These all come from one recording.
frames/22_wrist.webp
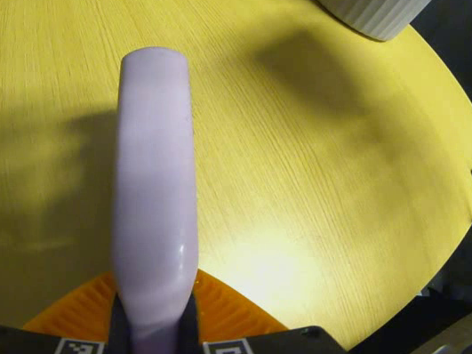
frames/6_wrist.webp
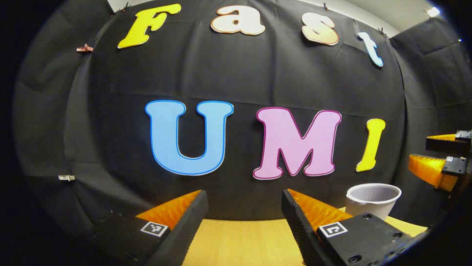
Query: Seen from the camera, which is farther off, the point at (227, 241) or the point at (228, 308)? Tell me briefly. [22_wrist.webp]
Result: The point at (227, 241) is further.
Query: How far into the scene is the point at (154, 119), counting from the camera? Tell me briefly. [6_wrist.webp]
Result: About 0.524 m.
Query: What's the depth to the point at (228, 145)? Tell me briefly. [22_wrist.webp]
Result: About 0.198 m from the camera.
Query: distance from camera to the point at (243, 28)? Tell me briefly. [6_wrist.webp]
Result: I'd say 0.549 m.
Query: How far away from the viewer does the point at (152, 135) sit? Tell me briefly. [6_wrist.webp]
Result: Roughly 0.531 m from the viewpoint.
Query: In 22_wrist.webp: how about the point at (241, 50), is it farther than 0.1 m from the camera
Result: yes
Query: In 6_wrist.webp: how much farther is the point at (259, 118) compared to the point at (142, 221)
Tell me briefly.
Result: The point at (259, 118) sits 0.463 m further back.
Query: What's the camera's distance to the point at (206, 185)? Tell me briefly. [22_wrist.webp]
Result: 0.185 m.
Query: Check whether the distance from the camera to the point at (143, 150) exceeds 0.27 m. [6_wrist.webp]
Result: yes
